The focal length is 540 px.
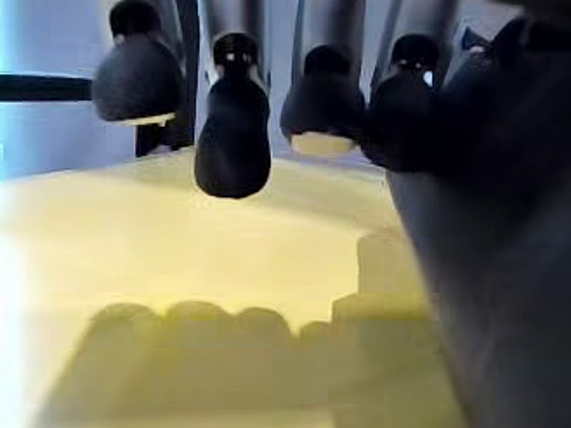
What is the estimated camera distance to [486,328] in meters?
0.074

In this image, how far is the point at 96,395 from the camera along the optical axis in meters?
0.111

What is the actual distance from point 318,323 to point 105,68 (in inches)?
3.47

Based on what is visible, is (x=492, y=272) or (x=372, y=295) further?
(x=372, y=295)

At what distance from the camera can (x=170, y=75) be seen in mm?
110

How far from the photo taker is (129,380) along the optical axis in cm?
11.8

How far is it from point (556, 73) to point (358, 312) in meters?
0.101

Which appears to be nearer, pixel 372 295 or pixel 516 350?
pixel 516 350

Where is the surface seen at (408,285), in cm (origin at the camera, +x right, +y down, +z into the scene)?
(4.3, 2.5, 18.7)

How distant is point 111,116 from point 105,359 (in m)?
0.056

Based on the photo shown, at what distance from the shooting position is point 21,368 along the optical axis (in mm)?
117

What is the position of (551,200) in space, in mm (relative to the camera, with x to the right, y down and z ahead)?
(35, -2, 73)

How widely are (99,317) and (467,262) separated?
0.123 m

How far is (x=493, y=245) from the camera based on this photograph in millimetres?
80

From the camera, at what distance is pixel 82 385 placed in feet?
0.374

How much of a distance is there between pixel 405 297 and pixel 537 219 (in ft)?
0.355

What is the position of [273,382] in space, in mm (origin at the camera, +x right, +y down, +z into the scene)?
(-3, 39, 123)

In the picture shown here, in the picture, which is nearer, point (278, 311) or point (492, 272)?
point (492, 272)

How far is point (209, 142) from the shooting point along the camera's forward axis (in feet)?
0.342

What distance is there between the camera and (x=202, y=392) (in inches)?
4.60

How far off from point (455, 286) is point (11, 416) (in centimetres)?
8.6
